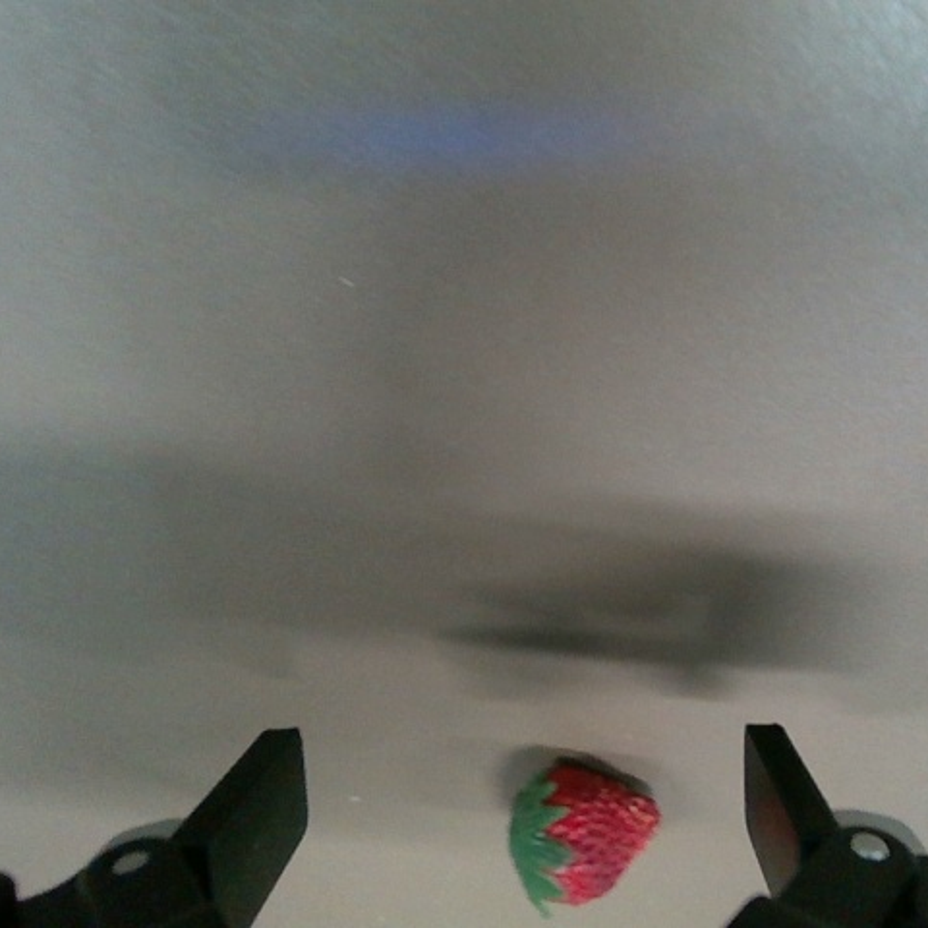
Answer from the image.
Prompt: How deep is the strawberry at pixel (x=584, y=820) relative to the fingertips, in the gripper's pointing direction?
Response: 14 mm

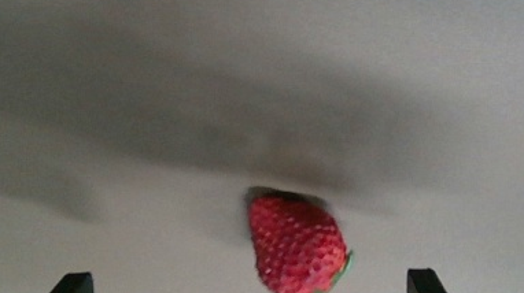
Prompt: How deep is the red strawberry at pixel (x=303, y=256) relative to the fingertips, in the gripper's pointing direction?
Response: 8 mm

